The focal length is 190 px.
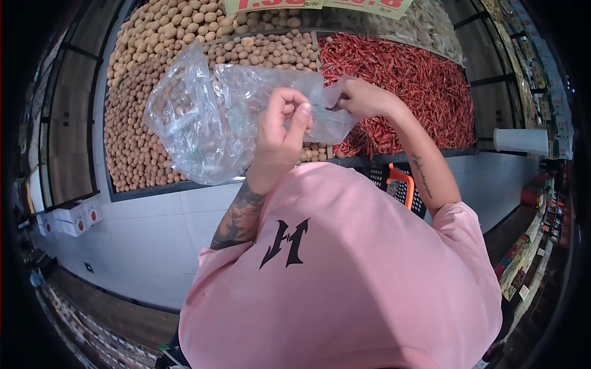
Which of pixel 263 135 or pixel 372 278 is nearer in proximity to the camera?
pixel 372 278

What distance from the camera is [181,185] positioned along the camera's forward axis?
18.29 inches

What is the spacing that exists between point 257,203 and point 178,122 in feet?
0.847

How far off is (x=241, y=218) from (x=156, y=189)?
0.381m

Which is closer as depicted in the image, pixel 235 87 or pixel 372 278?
pixel 372 278

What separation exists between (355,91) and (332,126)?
7.5cm

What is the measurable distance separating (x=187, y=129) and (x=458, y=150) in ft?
3.104

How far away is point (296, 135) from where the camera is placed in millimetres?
227

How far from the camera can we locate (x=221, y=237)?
1.063ft

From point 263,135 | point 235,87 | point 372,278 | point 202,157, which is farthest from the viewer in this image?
point 235,87

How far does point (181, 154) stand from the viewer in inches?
13.92

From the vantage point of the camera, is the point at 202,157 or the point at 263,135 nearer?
the point at 263,135

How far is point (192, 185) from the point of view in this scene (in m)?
0.467

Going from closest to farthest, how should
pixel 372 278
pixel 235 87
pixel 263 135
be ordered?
pixel 372 278 → pixel 263 135 → pixel 235 87

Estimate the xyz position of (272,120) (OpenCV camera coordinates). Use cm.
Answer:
(-3.4, -7.2, 21.4)

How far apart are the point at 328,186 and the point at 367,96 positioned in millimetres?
175

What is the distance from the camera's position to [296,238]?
0.733ft

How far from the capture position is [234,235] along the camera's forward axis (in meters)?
0.320

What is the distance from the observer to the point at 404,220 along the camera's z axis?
0.231 metres

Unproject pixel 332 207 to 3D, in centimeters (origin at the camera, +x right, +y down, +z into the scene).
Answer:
(5.0, 4.0, 28.8)

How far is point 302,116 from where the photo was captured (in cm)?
22.3

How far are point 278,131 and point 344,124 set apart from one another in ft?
0.540

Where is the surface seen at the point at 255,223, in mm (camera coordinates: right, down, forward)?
(-82, 78, 334)
